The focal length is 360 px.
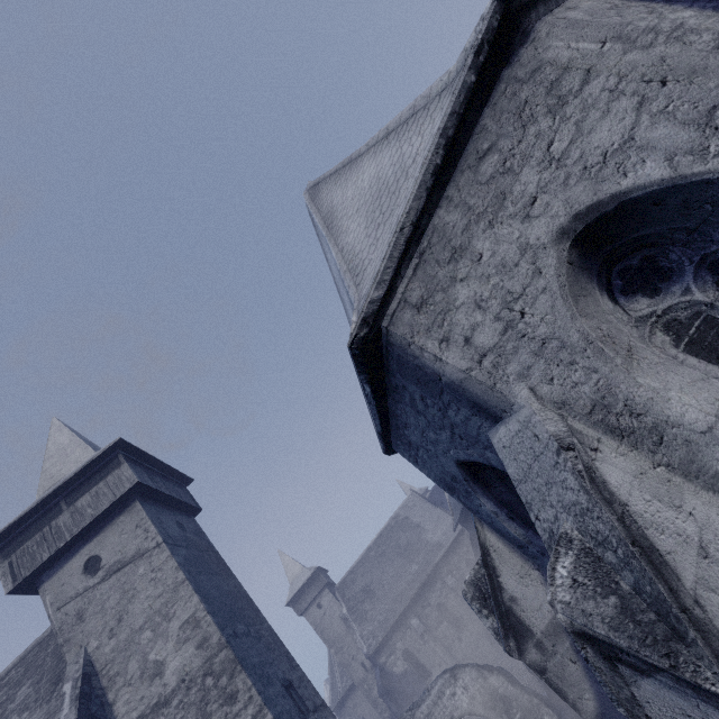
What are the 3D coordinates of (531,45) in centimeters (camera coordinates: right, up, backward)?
(132, 241, -276)

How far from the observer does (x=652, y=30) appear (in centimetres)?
241

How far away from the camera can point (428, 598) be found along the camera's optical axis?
30562mm

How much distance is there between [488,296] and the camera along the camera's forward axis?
2826 mm

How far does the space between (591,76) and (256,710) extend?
1132cm

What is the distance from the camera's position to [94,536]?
10.2 m

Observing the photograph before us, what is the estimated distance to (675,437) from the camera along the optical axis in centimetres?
223

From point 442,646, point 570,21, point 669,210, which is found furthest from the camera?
point 442,646

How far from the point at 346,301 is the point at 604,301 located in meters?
3.42

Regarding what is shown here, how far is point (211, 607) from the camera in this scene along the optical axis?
29.9 ft

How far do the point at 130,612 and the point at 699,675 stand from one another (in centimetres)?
1150

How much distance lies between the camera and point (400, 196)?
3.75 m

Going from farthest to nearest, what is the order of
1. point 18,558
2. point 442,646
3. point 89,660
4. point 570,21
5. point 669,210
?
1. point 442,646
2. point 18,558
3. point 89,660
4. point 570,21
5. point 669,210

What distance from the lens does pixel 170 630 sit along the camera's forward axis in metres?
8.63

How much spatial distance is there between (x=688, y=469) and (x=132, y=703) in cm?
1148

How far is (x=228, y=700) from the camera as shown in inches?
305

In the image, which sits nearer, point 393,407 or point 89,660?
point 393,407

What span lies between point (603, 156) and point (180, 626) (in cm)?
1161

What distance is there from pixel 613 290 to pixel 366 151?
3.84 m

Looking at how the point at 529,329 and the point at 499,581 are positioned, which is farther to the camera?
the point at 499,581

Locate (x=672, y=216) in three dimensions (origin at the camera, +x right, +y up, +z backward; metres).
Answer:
(2.11, 0.96, -2.42)

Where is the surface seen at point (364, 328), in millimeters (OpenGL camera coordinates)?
(47, 290, -3377)

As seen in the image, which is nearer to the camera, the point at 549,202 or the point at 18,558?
the point at 549,202
